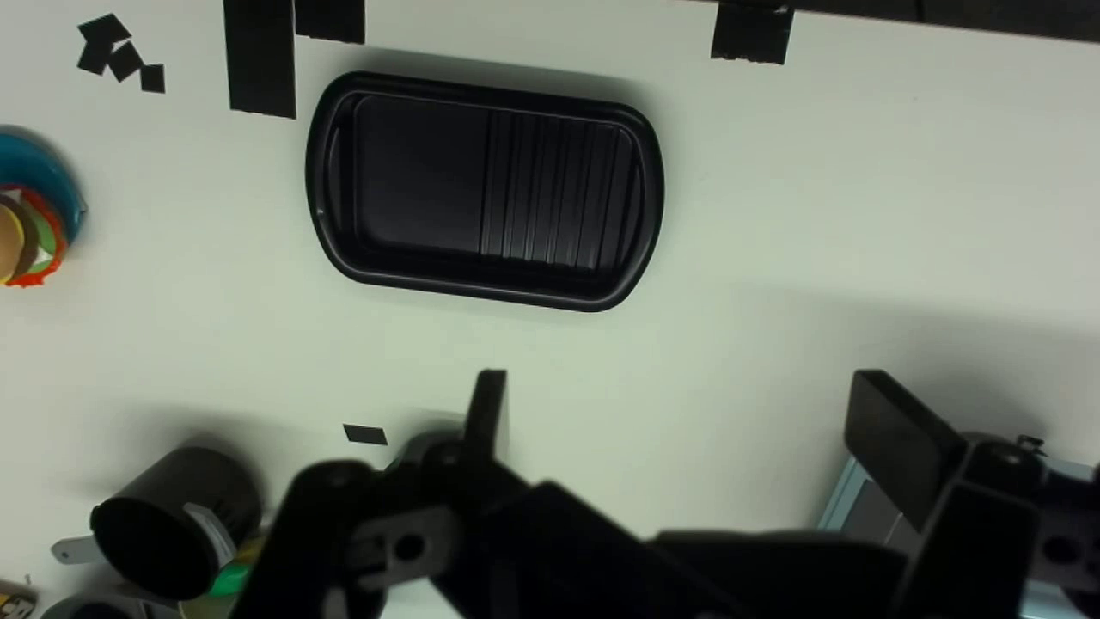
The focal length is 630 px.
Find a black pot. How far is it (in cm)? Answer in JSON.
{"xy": [184, 493], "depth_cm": 52.4}
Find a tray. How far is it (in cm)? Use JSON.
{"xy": [420, 172], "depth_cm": 47.4}
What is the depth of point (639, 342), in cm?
51.7
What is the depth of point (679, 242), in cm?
48.2
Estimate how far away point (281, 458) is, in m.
0.590
